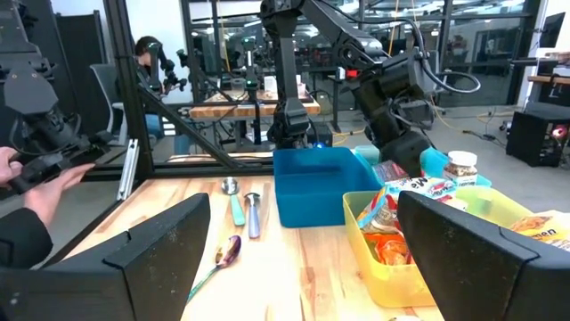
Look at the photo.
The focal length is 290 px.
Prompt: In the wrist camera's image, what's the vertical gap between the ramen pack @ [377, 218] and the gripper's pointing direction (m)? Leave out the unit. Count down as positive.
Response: 0.164

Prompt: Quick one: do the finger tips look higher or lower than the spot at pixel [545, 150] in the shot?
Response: lower

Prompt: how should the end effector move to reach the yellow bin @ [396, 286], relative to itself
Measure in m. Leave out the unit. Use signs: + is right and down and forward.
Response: [0.118, 0.194, 0.158]

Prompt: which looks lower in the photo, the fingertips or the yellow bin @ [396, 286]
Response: the yellow bin @ [396, 286]

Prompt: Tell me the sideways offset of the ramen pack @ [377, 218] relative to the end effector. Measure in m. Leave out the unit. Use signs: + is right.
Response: 0.120

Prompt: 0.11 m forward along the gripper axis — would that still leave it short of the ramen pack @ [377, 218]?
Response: yes

